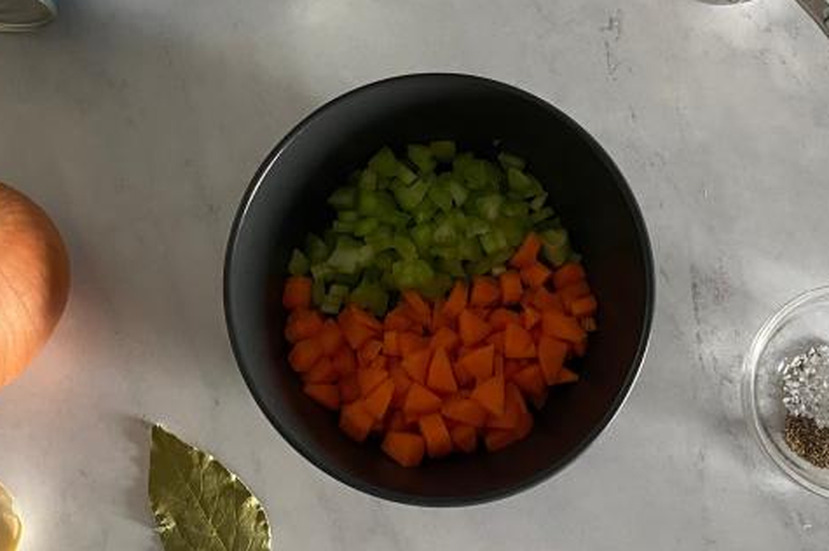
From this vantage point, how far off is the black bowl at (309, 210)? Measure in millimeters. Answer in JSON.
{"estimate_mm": 562}
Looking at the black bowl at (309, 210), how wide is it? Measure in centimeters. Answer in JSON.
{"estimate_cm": 14.7}
